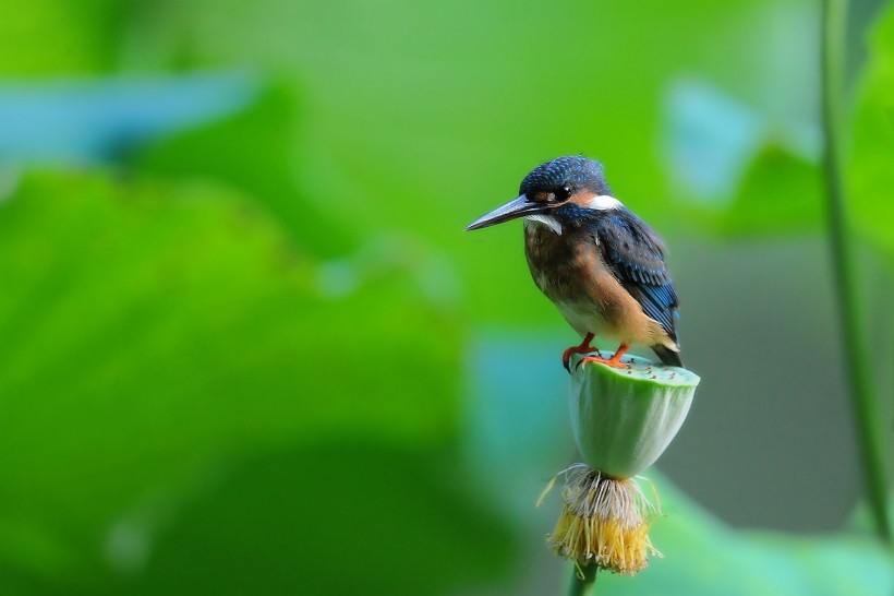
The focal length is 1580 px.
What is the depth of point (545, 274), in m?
0.791
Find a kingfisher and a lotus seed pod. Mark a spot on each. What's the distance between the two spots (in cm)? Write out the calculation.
Kingfisher: pixel (594, 260), depth ~ 78.7 cm
Lotus seed pod: pixel (627, 412), depth ~ 72.2 cm
Difference across the image ~ 7.1 cm
Depth difference = 78.7 - 72.2 = 6.5 cm
Straight-line distance = sqrt(difference across the image**2 + depth difference**2) = sqrt(7.1**2 + 6.5**2) = 9.6 cm
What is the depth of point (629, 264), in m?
0.791
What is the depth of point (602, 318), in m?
0.793
